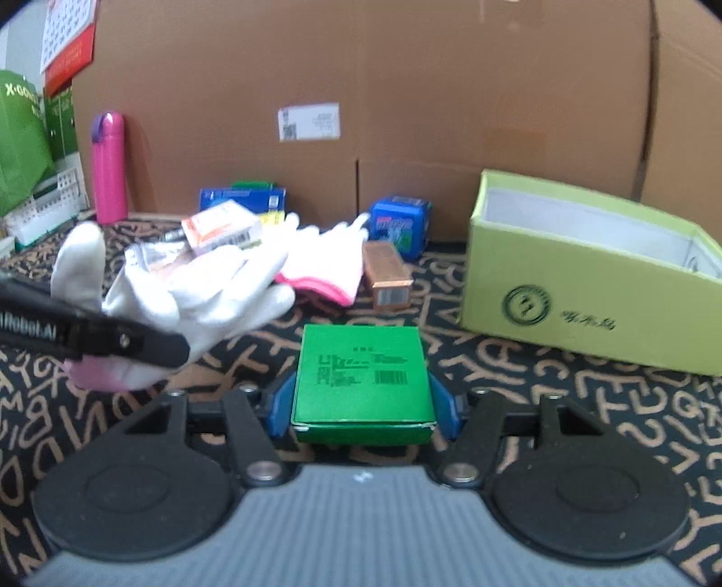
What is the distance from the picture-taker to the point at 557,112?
0.876ft

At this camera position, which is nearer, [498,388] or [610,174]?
[498,388]

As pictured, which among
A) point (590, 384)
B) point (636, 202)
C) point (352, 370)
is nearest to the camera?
point (352, 370)

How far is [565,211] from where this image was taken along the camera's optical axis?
0.981ft

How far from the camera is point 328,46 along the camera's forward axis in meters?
0.296

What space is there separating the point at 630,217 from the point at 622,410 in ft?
0.725

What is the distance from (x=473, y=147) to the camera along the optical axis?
0.319 m

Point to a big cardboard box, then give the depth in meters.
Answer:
(406, 90), 0.305 meters

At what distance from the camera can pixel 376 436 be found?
0.375ft

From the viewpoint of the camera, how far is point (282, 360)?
0.216 meters

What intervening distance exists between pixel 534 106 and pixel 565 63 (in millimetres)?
64

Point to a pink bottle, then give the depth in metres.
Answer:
[108,167], 0.419 metres

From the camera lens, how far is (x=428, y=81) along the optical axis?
11.52 inches

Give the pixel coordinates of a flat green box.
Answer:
[361,375]

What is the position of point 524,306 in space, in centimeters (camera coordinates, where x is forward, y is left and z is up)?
(21.4, -11.3, -0.9)

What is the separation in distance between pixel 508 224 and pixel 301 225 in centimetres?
25.5

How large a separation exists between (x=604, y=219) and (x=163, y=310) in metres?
0.386

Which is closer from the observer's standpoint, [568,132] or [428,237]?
[568,132]

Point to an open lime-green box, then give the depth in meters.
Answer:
[587, 271], 0.181 meters

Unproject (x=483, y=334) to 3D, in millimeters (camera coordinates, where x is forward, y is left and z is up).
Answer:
(240, -92, -31)

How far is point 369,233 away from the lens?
0.344 m
